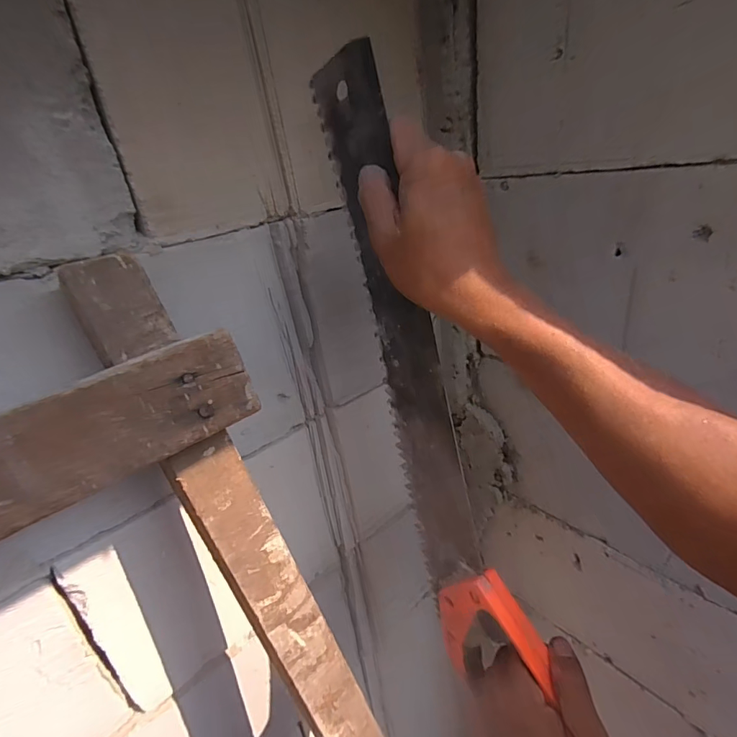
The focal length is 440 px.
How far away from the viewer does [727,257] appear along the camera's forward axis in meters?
0.325

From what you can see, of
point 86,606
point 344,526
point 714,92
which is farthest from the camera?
point 344,526

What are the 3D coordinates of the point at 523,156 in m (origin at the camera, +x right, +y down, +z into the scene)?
(0.147, -0.201, 0.413)

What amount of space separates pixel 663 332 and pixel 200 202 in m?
0.396

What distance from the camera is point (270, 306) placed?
386 millimetres

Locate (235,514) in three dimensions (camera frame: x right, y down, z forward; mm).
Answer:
(-88, 97, 288)

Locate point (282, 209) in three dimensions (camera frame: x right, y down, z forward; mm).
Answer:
(-73, -136, 370)

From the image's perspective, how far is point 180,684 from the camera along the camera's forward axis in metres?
0.419

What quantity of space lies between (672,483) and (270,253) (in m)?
0.328

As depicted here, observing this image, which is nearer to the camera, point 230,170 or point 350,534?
point 230,170

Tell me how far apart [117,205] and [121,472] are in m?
0.177

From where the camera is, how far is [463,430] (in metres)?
0.580

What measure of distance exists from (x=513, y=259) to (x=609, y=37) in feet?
0.616

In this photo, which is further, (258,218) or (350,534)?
(350,534)

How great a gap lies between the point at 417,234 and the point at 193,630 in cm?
41.1

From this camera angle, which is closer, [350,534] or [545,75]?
[545,75]

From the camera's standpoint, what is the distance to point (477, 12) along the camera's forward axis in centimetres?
39.4

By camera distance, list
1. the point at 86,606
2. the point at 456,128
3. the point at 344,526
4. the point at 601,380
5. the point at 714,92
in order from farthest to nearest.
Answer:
the point at 344,526 > the point at 456,128 > the point at 86,606 > the point at 714,92 > the point at 601,380

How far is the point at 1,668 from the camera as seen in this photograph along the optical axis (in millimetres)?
315

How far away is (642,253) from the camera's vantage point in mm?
366

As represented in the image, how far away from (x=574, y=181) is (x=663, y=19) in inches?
4.58

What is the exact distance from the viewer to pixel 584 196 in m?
0.386

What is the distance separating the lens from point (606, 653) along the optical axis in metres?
0.559
